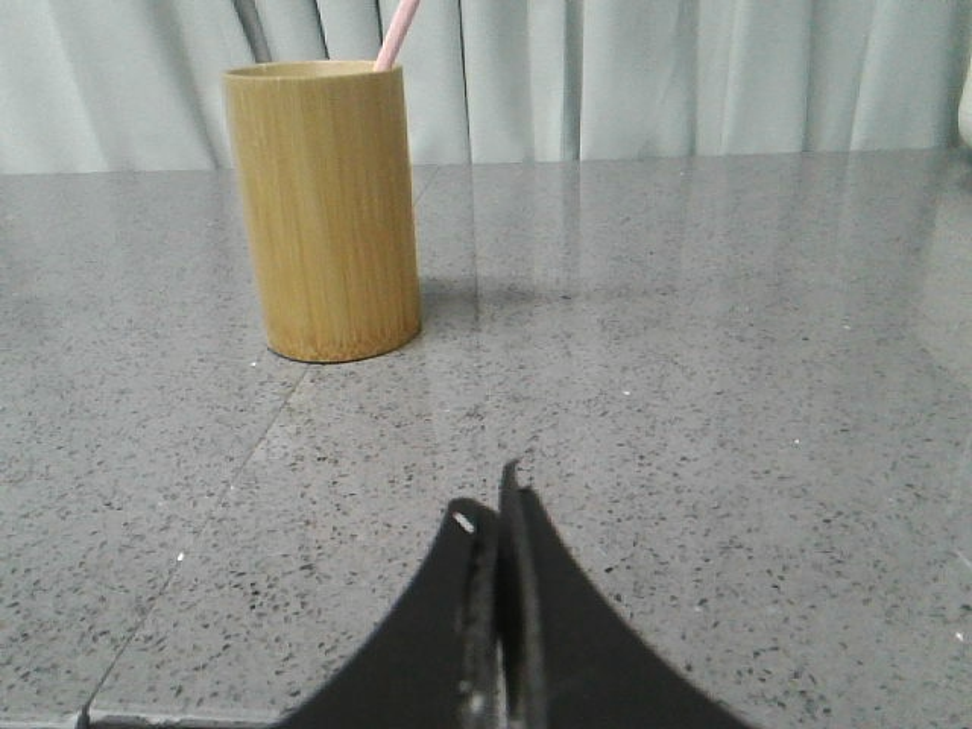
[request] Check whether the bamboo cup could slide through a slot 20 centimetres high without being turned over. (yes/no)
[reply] Yes.
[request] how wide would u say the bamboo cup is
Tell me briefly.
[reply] Probably around 7.5 centimetres.
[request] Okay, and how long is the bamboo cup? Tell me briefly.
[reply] around 14.8 centimetres
